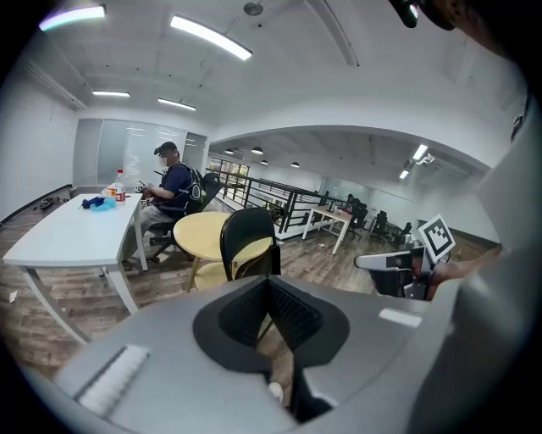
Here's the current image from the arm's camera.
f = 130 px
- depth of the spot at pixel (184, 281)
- 3.4 ft
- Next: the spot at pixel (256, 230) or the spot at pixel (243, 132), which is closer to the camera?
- the spot at pixel (256, 230)
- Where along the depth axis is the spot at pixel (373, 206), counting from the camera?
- 15.4 ft
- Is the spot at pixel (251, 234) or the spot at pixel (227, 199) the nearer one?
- the spot at pixel (251, 234)
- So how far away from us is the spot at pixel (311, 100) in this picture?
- 6.0 ft
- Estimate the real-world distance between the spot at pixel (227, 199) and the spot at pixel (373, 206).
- 19.9 ft
